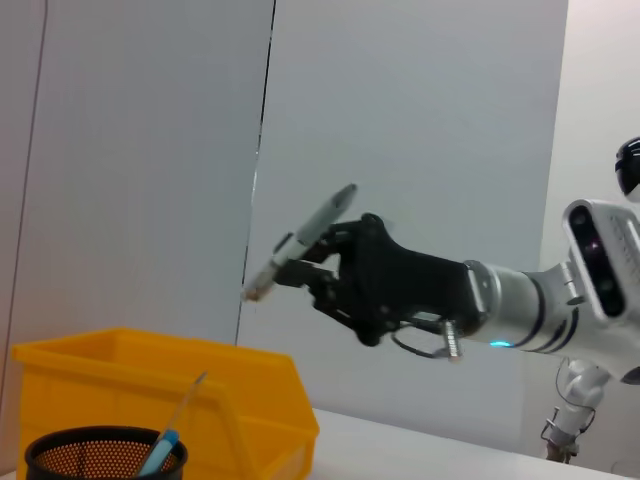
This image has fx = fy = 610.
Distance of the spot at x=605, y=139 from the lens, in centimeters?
240.7cm

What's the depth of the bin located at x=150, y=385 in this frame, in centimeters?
44.5cm

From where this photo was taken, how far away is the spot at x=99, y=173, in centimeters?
60.5cm

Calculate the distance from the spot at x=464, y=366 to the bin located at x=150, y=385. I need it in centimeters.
48.8cm

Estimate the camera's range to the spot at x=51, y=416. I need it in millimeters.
472mm

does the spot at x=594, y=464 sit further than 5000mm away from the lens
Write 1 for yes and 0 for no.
0

